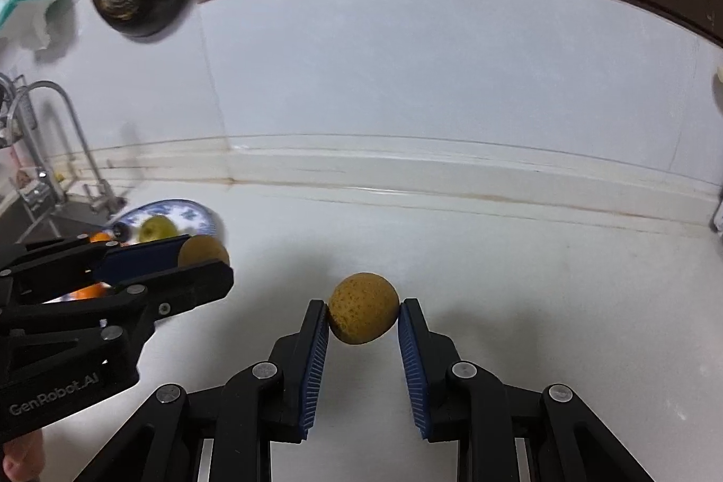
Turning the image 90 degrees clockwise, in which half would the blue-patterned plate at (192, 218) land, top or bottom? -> top
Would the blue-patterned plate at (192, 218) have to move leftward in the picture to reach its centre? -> no
